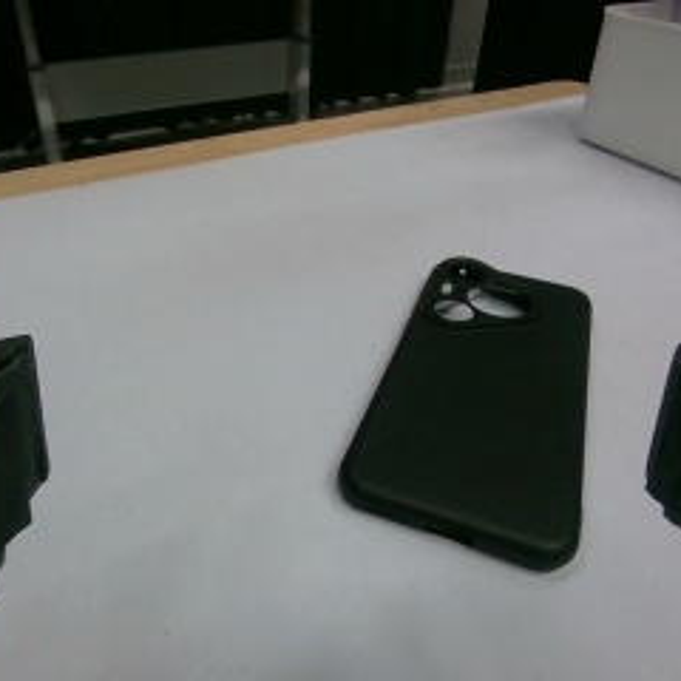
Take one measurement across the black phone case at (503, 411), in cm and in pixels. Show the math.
Actual span ≈ 7.5 cm
Endpoints: (386, 370), (581, 439)
Span in the image = √((581 − 386)² + (439 − 370)²) = 207 px
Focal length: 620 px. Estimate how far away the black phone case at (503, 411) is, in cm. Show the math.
Distance = focal length × actual span / span in the image = 620 × 7.5 / 207 = 22.5 cm
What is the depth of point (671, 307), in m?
0.306
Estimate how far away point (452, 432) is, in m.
0.220
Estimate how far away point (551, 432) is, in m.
0.221
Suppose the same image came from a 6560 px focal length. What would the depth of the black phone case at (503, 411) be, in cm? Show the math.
Distance = focal length × actual span / span in the image = 6560 × 7.5 / 207 = 237.7 cm
